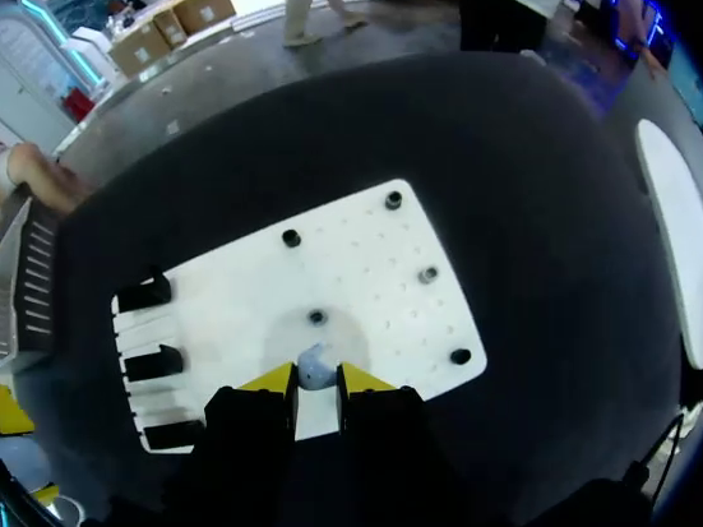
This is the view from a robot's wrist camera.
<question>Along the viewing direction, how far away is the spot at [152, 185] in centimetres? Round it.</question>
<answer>roughly 23 cm</answer>
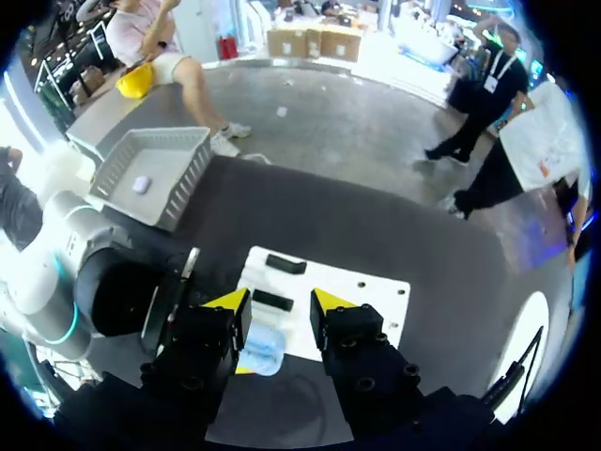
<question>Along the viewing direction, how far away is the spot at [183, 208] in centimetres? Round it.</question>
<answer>roughly 38 cm</answer>
